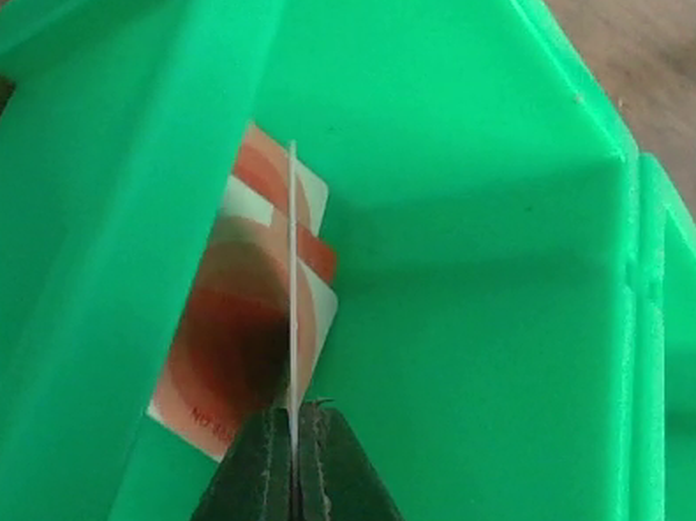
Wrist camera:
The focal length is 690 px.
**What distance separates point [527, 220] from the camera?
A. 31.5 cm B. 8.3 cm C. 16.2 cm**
C

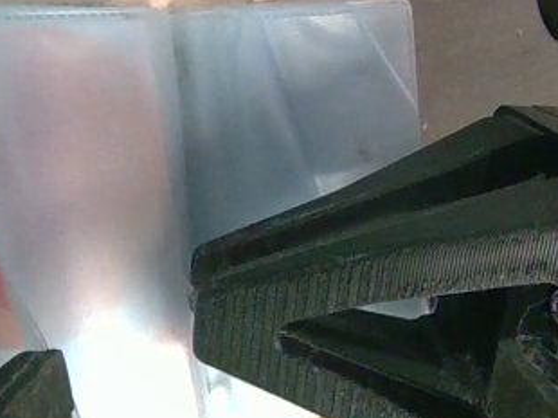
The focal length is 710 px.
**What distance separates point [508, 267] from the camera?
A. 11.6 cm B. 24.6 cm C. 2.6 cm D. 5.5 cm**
A

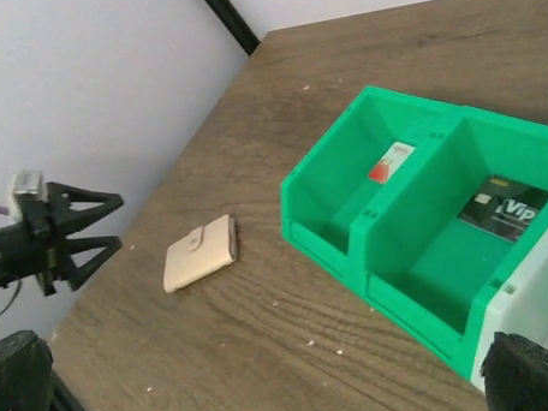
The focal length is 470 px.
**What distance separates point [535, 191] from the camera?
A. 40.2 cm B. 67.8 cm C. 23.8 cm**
A

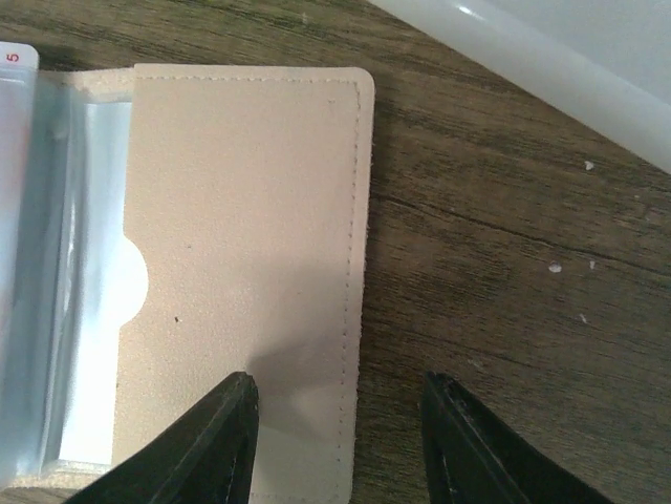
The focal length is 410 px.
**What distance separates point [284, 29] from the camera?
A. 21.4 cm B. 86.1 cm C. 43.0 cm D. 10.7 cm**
D

